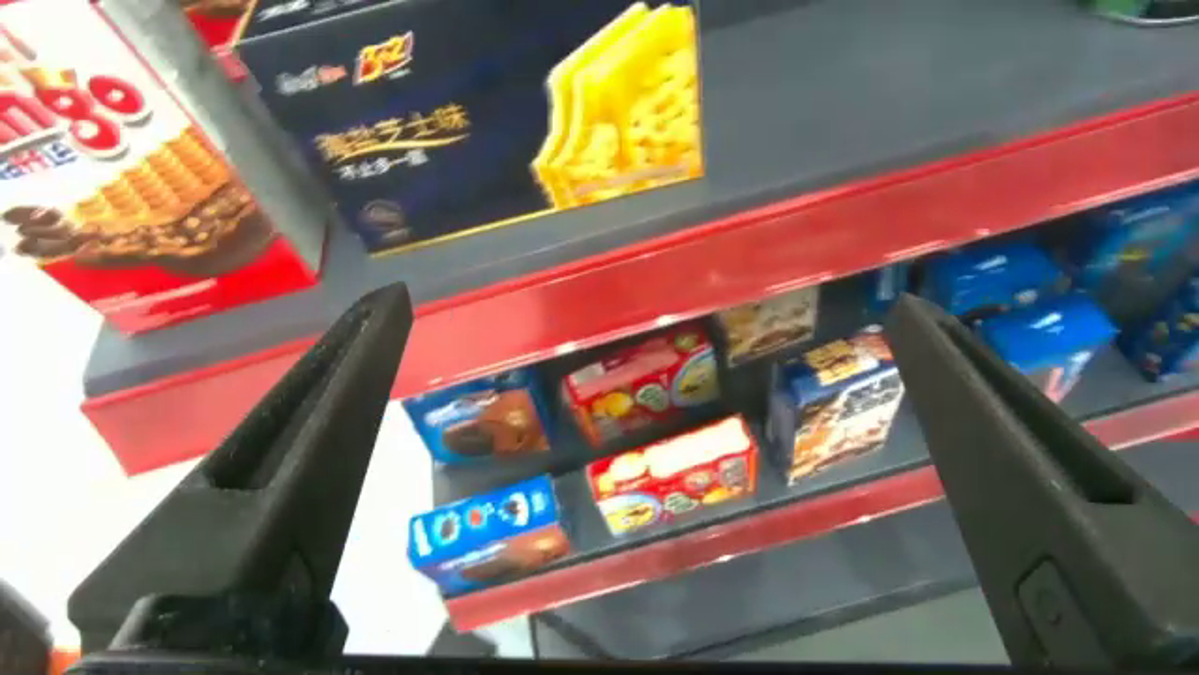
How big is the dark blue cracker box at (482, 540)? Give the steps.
Real span ≈ 13.2 cm
Edge pixels: (412, 562), (559, 518)
Apparent span = √((559 - 412)² + (562 - 518)²) = 153 px
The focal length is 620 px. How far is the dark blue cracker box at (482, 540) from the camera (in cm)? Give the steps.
Depth = focal length · real span / apparent span = 620 · 13.2 / 153 = 53.5 cm
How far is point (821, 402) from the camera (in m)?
0.488
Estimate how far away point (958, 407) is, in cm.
9.7
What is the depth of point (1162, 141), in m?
0.280
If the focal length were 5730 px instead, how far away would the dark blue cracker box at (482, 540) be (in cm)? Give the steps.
Depth = focal length · real span / apparent span = 5730 · 13.2 / 153 = 494.4 cm
